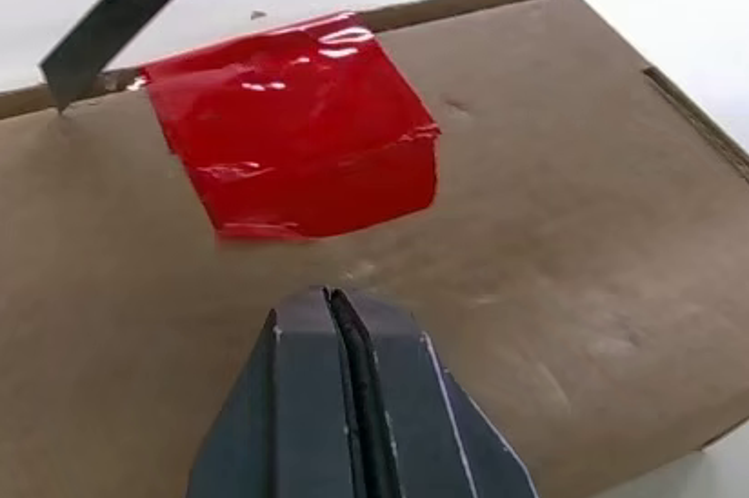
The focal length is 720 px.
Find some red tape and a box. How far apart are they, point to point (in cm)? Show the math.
Red tape: at (302, 139), depth ≈ 13.0 cm
Box: at (617, 282), depth ≈ 11.9 cm
Gap across the image ≈ 5.8 cm
Depth gap = 13.0 − 11.9 = 1.1 cm
Distance = √(gap across the image² + depth gap²) = √(5.8² + 1.1²) = 5.9 cm
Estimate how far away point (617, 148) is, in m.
0.137
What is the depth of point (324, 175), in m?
0.126
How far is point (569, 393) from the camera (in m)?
0.108
